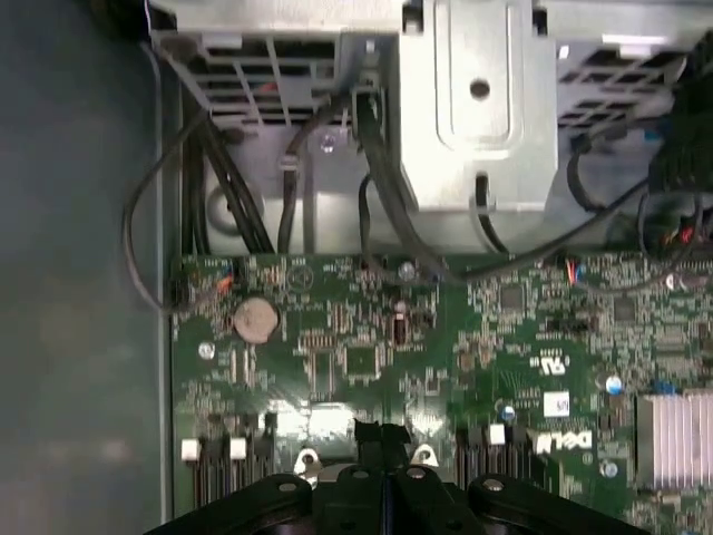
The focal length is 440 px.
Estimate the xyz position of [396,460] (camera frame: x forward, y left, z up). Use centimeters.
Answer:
(12.5, -1.2, -5.3)

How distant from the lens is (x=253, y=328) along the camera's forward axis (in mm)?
204

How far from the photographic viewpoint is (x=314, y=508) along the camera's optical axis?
0.100m

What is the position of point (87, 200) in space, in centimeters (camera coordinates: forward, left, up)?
(14.0, 8.6, 2.4)

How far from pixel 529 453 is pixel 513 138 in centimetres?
15.1

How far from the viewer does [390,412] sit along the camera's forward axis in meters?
0.214

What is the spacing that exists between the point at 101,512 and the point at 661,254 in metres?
0.262

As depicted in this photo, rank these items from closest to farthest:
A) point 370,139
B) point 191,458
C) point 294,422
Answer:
point 370,139 → point 191,458 → point 294,422

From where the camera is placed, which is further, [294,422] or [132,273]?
[294,422]

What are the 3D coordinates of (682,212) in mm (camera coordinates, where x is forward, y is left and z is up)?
(235, -177, 33)

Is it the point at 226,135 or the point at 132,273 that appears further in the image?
the point at 226,135

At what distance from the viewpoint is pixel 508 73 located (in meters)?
0.133

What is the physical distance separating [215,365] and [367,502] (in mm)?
132

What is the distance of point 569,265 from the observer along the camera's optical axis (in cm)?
20.1

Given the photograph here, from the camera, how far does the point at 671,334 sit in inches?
8.77

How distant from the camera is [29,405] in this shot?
11.2cm

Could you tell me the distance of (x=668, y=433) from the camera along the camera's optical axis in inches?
8.35

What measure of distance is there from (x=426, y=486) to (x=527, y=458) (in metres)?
0.128

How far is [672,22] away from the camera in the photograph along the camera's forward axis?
0.139 meters

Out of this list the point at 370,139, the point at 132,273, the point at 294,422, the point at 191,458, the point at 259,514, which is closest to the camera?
the point at 259,514

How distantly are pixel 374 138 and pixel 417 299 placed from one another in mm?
94

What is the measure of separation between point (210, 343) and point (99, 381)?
63 millimetres
